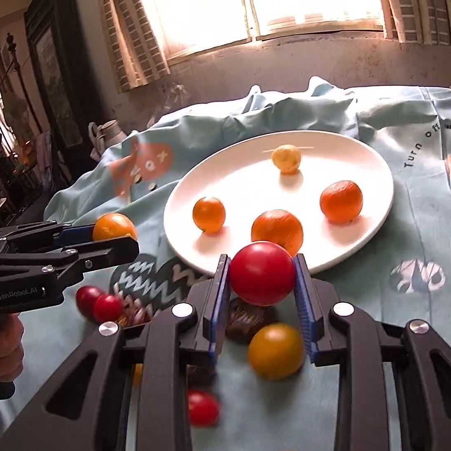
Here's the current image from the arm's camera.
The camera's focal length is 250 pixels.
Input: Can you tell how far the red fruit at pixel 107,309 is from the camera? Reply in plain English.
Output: I'd say 188mm.
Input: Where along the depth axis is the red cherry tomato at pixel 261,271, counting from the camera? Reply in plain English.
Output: Around 104mm.
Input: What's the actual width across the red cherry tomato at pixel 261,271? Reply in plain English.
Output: Maybe 29mm.
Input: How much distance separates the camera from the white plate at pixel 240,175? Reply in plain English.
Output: Its depth is about 352mm.
